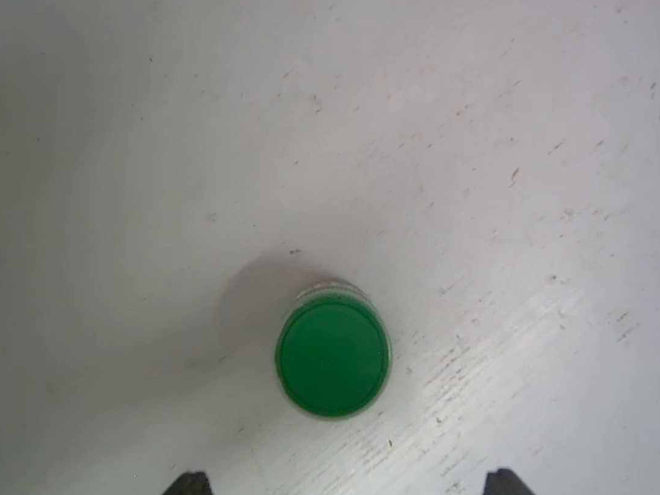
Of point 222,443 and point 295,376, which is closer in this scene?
point 295,376

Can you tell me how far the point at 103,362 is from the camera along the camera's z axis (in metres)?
0.145

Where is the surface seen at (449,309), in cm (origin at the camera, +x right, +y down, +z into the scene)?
(4.3, 2.1, 14.4)

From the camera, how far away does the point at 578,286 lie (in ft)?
0.470

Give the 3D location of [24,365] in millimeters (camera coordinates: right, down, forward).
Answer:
(-104, 38, 145)

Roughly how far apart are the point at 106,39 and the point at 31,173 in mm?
49

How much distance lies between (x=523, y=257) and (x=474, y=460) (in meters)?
0.071

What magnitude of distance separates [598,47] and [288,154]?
4.52 inches

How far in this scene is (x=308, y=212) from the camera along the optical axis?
0.469 ft

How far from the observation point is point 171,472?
14.6cm

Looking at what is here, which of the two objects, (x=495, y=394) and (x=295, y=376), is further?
(x=495, y=394)

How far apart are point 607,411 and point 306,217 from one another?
129mm

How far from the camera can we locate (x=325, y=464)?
0.145m

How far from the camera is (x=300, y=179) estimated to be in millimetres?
143

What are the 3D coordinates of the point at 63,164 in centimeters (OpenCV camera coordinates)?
(-8.9, -2.6, 14.3)

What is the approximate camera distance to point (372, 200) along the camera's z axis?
0.143 metres

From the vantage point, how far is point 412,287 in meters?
0.143

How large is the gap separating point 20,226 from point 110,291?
0.036 metres

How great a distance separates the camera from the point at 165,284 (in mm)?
144

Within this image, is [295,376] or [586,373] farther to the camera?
[586,373]

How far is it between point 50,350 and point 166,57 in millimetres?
102
